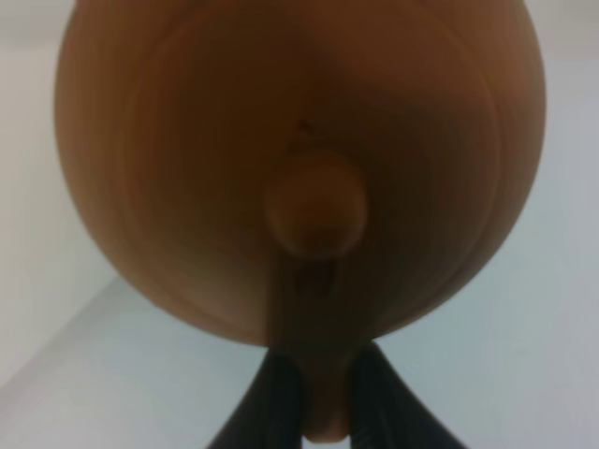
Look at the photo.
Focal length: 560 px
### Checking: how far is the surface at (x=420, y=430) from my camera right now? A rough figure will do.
83 millimetres

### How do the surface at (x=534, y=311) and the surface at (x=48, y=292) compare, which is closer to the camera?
the surface at (x=534, y=311)

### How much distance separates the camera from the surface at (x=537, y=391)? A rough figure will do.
288 millimetres

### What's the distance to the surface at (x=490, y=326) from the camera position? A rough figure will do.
285 millimetres

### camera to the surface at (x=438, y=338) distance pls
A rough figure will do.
292 millimetres

